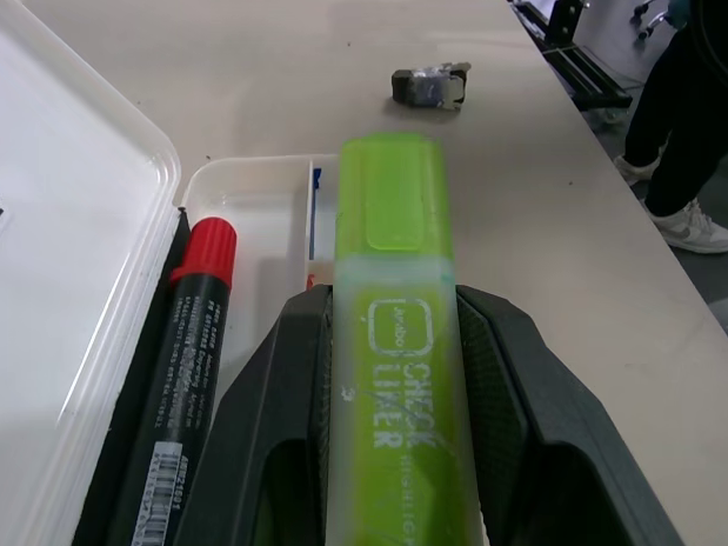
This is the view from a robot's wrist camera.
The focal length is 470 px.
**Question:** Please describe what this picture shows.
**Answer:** A dark two-jawed gripper holds a highlighter above a pale tabletop, with a white plastic case containing a marker beneath it and a person's legs visible in the background.

**Question:** i need the depth for the spot at 157,434
**Answer:** About 11.5 cm

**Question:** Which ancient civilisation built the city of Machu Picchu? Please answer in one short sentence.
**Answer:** Machu Picchu was built by the Inca civilisation.

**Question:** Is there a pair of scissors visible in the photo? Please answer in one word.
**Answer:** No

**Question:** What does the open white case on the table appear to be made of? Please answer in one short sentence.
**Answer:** It appears to be made of plastic.

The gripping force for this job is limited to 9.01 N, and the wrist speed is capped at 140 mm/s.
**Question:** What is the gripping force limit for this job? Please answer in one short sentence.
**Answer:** The gripping force limit is 9.01 N.

**Question:** depth check: the light green marker @ 389,330 vs the red marker @ 191,343, which is farther
**Answer:** The red marker

